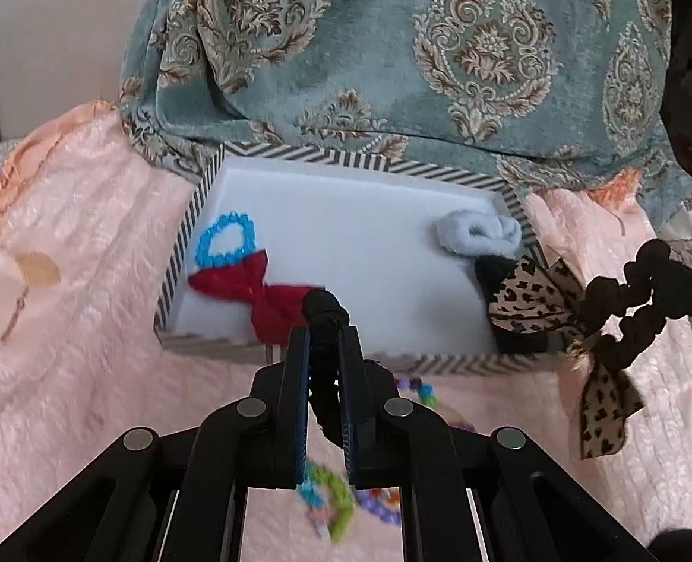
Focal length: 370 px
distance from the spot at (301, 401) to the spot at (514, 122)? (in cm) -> 48.8 centimetres
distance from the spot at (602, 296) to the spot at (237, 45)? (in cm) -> 43.2 centimetres
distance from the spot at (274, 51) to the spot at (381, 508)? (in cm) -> 46.7 centimetres
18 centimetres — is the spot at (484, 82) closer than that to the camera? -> no
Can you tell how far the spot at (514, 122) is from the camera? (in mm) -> 430 millimetres
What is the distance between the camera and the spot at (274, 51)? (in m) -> 0.374 metres
